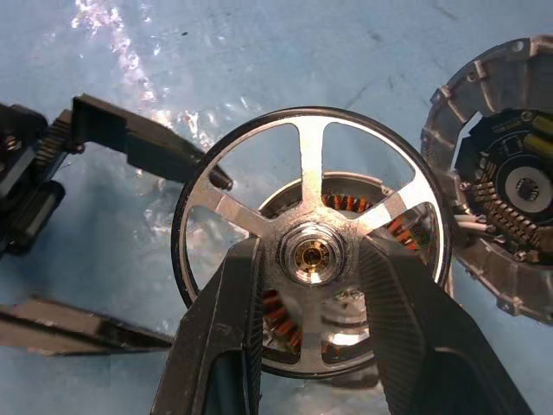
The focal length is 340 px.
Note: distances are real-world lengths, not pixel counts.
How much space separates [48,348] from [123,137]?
0.09m

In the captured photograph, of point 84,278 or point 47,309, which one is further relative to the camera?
point 84,278

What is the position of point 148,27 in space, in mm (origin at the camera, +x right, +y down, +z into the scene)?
(-87, -127, 236)

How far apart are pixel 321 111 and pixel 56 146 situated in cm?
12.3

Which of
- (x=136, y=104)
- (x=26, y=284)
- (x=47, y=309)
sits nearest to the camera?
(x=47, y=309)

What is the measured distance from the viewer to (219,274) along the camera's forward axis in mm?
77

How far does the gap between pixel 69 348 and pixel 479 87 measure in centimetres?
17.4

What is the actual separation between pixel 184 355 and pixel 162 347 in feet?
0.32

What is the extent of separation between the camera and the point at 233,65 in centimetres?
22.9

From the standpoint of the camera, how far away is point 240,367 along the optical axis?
6.1 centimetres

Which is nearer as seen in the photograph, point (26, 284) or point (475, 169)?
point (475, 169)

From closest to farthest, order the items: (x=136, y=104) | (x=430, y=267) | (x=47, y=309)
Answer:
1. (x=430, y=267)
2. (x=47, y=309)
3. (x=136, y=104)

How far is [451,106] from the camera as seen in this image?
12.8cm

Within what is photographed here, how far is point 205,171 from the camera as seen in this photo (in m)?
0.10

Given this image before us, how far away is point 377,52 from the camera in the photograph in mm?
243

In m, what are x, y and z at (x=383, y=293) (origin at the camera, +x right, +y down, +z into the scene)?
(0.026, 0.020, 0.079)

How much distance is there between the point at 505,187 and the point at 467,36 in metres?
0.19

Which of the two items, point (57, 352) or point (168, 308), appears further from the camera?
point (168, 308)

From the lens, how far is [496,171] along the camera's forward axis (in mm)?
126

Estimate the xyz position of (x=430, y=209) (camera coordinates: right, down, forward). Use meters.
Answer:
(0.052, 0.000, 0.111)

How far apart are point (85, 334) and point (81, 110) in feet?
0.32

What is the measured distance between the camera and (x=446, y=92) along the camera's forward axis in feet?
0.41

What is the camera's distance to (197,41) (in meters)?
0.23
